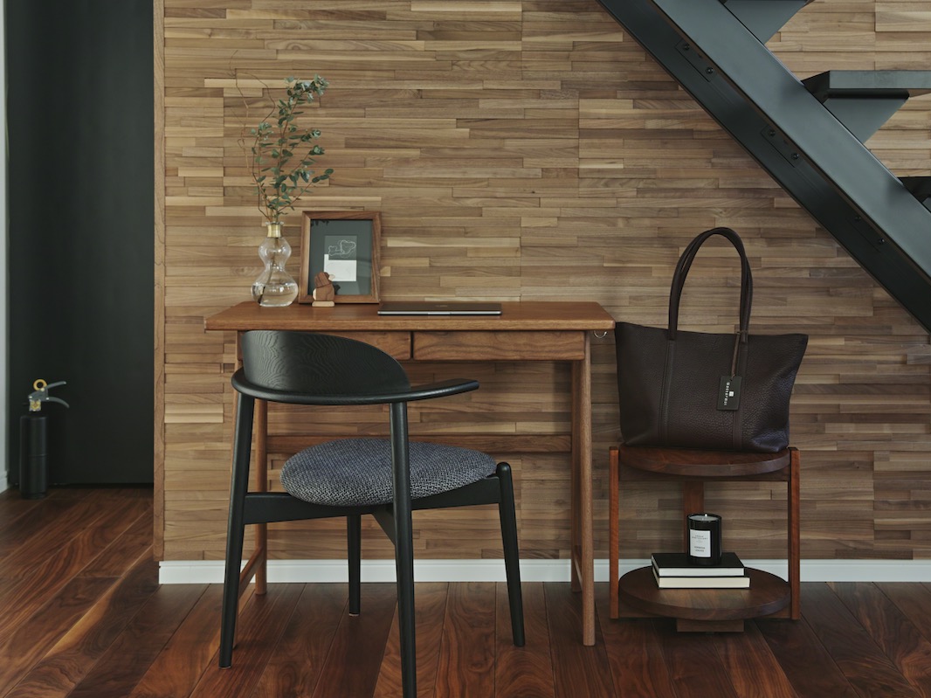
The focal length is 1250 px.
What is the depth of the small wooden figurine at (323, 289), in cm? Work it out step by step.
Edges: (324, 272), (323, 307)
Real span: about 8.6 cm
Span in pixels = sqrt((324 - 323)^2 + (307 - 272)^2) = 35 px
Depth = focal length * real span / span in pixels = 1250 * 8.6 / 35 = 307.1 cm
